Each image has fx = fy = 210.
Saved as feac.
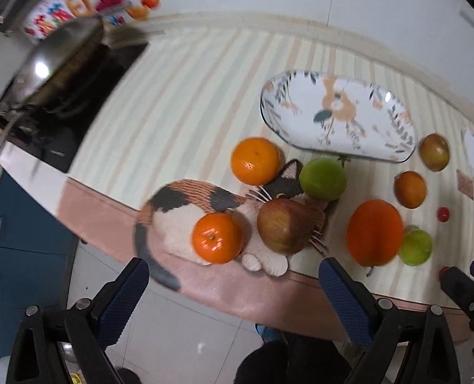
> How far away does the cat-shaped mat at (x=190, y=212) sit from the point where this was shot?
about 29.0 cm
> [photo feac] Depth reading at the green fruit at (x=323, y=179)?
about 23.5 cm
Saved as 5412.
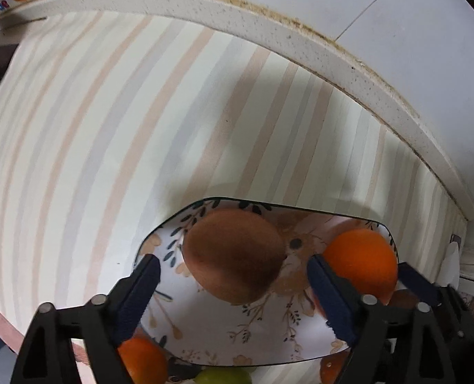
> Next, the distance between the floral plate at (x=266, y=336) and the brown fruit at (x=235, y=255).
about 13.0 cm
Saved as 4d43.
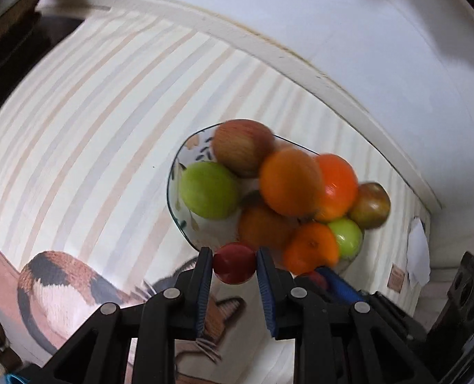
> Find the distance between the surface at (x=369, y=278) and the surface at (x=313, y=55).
about 38.7 cm
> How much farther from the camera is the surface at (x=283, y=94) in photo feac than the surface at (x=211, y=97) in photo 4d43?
4.5 cm
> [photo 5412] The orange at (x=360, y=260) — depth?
about 12.5 cm
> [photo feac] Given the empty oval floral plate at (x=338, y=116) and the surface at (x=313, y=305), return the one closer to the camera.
the surface at (x=313, y=305)
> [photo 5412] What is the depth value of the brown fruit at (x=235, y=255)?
about 10.8 cm
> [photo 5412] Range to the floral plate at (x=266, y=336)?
about 17.2 cm
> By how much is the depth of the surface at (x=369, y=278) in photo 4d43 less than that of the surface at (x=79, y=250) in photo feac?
82.0 cm
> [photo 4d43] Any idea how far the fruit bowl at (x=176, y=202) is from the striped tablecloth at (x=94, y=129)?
about 14.8 cm
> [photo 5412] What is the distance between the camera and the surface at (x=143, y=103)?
about 16.8 cm
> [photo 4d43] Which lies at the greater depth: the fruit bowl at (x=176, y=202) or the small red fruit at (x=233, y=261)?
the fruit bowl
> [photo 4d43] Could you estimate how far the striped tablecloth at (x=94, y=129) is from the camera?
about 21.2 cm
